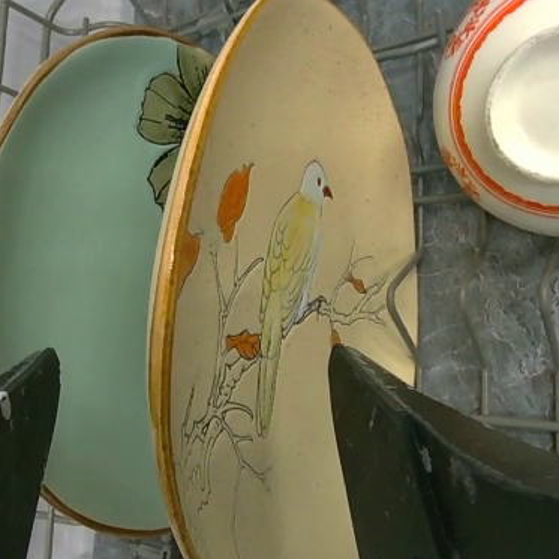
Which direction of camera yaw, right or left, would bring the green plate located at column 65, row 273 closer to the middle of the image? left
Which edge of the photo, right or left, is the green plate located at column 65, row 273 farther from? right
